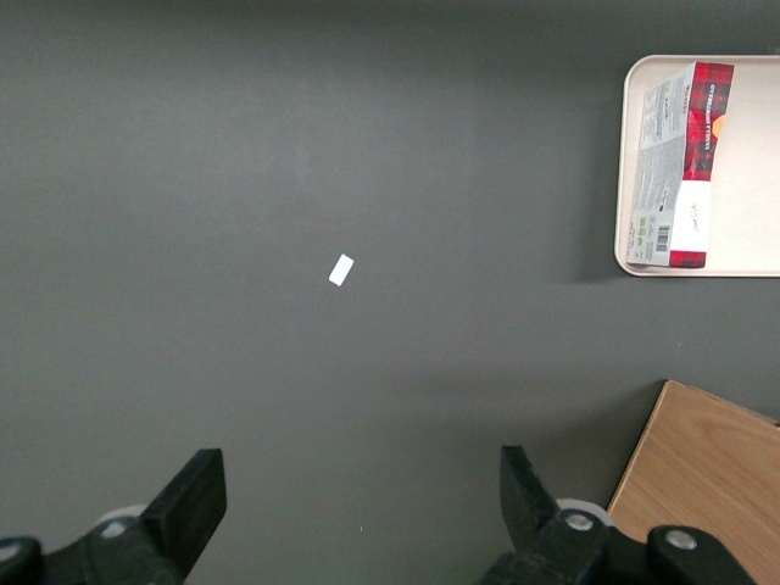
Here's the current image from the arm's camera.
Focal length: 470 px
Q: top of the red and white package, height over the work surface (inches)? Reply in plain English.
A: Measured up from the work surface, the highest point of the red and white package is at 4.2 inches.
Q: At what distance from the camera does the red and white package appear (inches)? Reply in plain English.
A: The red and white package is at a depth of 19.4 inches.
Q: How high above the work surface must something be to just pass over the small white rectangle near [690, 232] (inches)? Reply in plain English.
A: Measured up from the work surface, the highest point of the small white rectangle near [690, 232] is at 4.2 inches.
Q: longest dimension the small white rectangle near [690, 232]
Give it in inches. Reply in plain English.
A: A ruler laid along the small white rectangle near [690, 232] would read about 2.8 inches.
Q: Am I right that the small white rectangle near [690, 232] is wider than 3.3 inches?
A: No.
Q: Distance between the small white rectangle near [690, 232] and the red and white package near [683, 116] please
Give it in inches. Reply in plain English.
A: As the crow flies, the small white rectangle near [690, 232] to the red and white package near [683, 116] is 4.8 inches.
